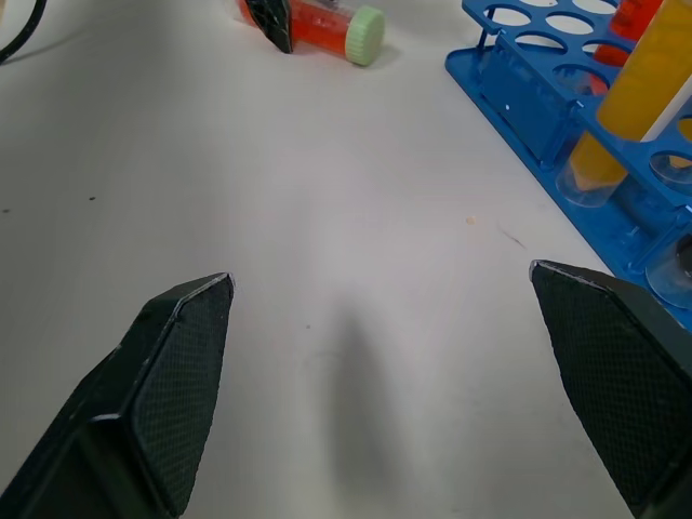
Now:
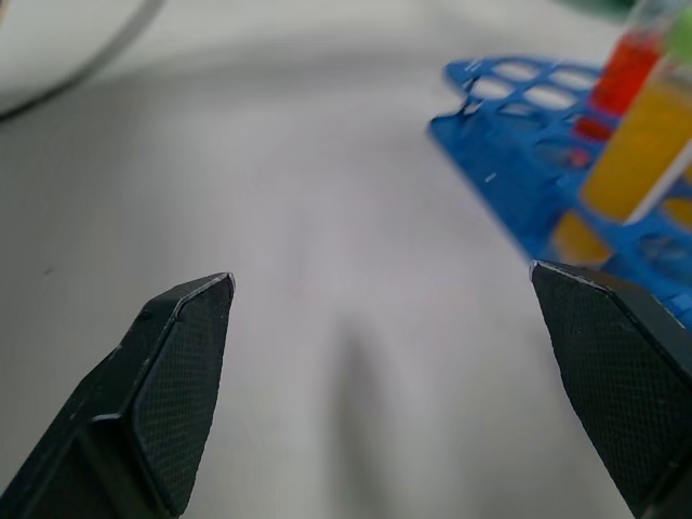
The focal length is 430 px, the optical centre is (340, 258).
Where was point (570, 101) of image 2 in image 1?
[589, 27]
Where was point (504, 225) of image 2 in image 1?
[522, 154]
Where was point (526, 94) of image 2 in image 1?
[546, 20]
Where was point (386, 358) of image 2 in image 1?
[415, 273]
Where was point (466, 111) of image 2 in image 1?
[485, 43]
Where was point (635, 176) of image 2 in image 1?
[652, 94]
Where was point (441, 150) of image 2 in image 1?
[459, 85]
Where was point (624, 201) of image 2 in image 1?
[640, 120]
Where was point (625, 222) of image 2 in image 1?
[640, 141]
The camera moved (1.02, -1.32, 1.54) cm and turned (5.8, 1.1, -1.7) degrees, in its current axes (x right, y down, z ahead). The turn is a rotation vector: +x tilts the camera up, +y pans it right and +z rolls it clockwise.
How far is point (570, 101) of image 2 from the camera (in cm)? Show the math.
In image 1: (589, 27)
Lens distortion: small
Without the rotation = (589, 27) rotated by (-5.8, -1.1, 1.7) degrees = (573, 89)
Disparity in y = 89 − 101 = -12 px
Pixels from centre = 89 − 258 = -169 px
Depth = (focal length × move down − pixels from centre × move ahead) ÷ disparity = (430 × (-1.32) − (-169) × 1.54) ÷ (-12) = (-567.6 − (-260.26)) ÷ (-12) = -307.34 ÷ (-12) = 25.6 cm
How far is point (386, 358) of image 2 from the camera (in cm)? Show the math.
In image 1: (415, 273)
Lens distortion: small
Without the rotation = (415, 273) rotated by (-5.8, -1.1, 1.7) degrees = (406, 319)
Disparity in y = 319 − 358 = -39 px
Pixels from centre = 319 − 258 = 61 px
Depth = (focal length × move down − pixels from centre × move ahead) ÷ disparity = (430 × (-1.32) − 61 × 1.54) ÷ (-39) = (-567.6 − 93.94) ÷ (-39) = -661.54 ÷ (-39) = 17.0 cm
